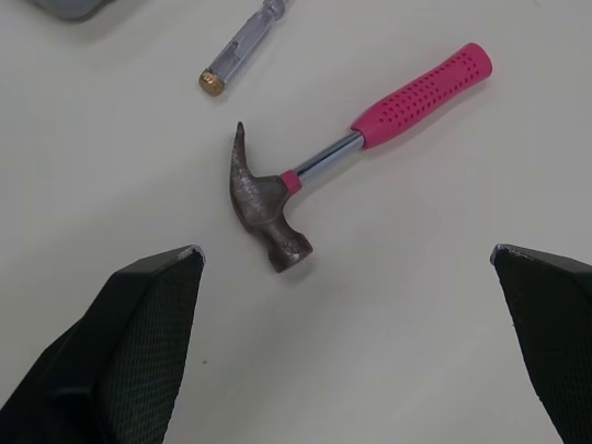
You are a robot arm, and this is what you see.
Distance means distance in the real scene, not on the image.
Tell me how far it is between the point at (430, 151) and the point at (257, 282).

4.9 inches

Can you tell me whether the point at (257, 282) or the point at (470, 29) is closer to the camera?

The point at (257, 282)

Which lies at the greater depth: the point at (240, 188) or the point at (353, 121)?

The point at (353, 121)

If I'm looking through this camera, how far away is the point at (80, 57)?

8.5 inches

